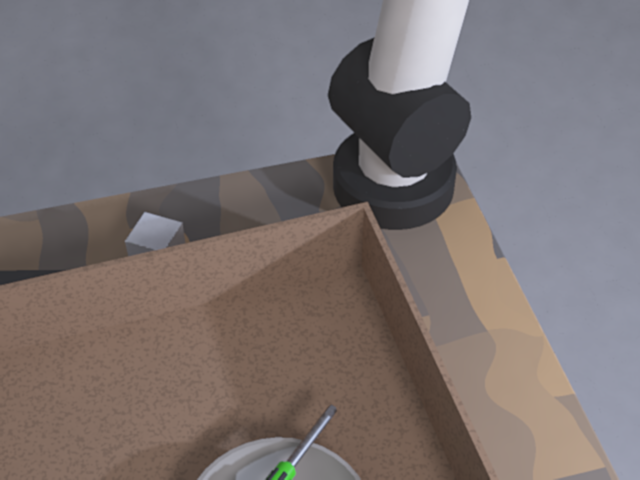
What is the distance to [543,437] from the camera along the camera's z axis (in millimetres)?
786

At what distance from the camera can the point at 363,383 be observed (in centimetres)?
81.6

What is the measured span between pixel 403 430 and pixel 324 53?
5.305 feet

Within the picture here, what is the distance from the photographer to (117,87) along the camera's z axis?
87.90 inches

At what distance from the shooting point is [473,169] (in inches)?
81.03

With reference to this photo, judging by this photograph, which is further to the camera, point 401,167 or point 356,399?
point 401,167

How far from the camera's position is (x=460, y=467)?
0.74 meters

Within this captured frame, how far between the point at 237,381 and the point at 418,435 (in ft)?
0.48

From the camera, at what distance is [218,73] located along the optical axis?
2262 millimetres

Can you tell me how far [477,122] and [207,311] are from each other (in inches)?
54.49

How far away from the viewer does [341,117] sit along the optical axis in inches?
35.56

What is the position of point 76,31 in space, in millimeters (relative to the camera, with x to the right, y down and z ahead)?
(-549, -470, 2365)

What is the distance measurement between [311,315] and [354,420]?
0.11 metres

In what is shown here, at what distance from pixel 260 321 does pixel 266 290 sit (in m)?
0.03

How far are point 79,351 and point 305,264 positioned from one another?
7.71 inches

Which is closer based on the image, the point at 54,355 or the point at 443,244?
the point at 54,355

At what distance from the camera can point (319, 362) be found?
2.723 feet

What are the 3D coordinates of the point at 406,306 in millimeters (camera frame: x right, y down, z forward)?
(65, 50, 785)

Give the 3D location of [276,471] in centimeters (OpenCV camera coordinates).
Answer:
(-3.0, 15.7, 71.3)

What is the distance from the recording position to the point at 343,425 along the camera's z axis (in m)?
0.79
